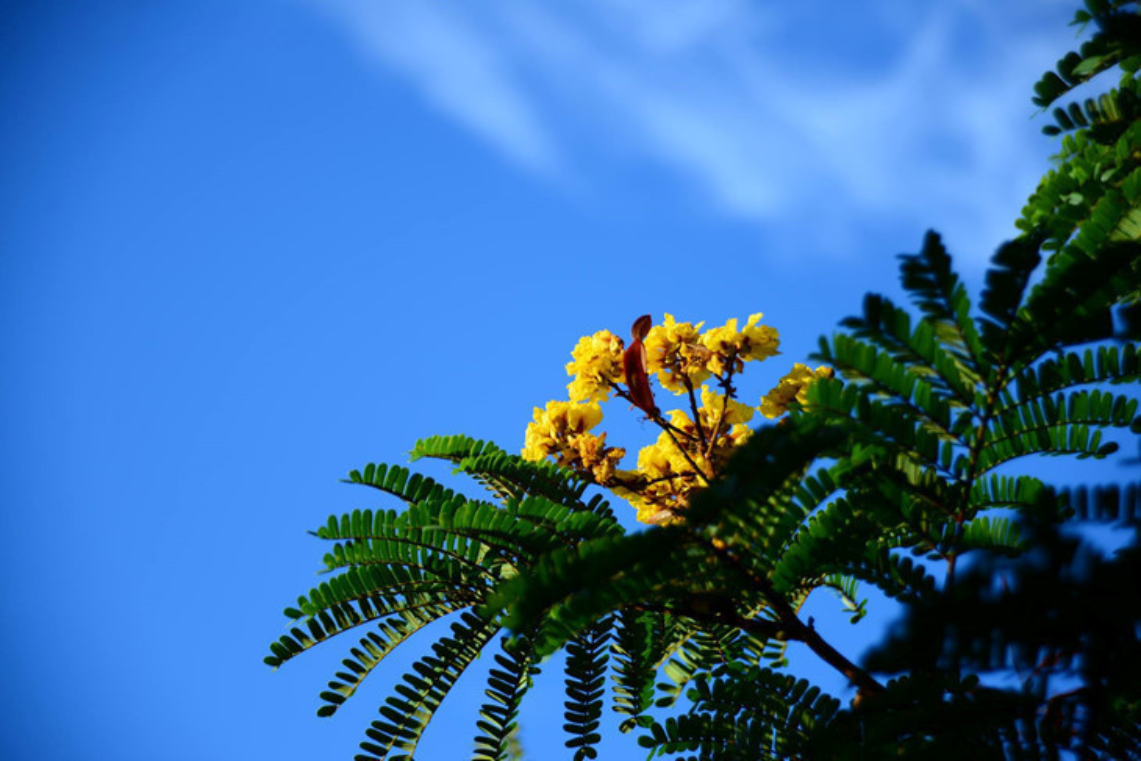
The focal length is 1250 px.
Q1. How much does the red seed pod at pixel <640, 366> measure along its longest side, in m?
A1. Around 0.073 m.

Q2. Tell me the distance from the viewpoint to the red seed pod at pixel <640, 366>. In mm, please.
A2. Around 973 mm.

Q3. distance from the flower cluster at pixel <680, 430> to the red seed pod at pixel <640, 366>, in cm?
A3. Around 6.6 cm.

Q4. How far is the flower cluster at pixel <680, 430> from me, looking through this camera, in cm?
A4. Around 99.7 cm.

